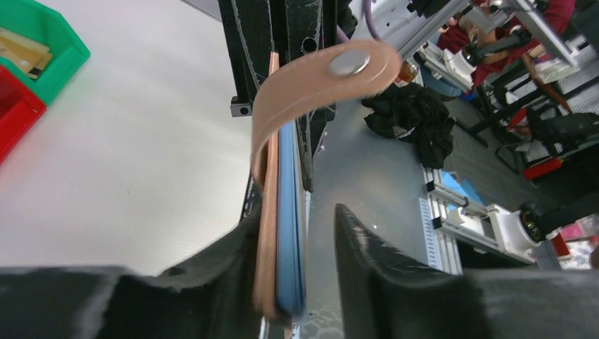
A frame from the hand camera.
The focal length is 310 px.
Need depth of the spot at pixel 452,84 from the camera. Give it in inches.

Roughly 56.5 inches.

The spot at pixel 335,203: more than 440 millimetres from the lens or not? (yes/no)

Yes.

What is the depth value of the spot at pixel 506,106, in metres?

Roughly 3.966 metres.

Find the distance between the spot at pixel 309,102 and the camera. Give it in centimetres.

Roughly 6.9 centimetres.

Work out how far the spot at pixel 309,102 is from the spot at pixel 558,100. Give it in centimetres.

Roughly 399.1 centimetres.

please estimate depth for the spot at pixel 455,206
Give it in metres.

Roughly 0.897 metres.

